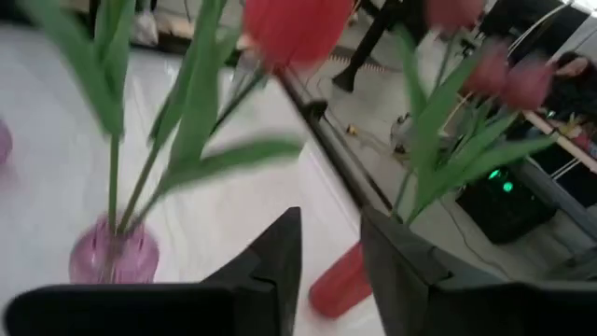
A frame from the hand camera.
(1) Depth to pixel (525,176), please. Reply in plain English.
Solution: The depth is 2276 millimetres.
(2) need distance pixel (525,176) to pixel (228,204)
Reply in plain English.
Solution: Around 2587 millimetres.
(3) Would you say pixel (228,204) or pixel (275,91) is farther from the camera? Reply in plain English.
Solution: Pixel (275,91) is deeper.
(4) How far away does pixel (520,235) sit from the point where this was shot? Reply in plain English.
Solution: I'd estimate 2371 millimetres.
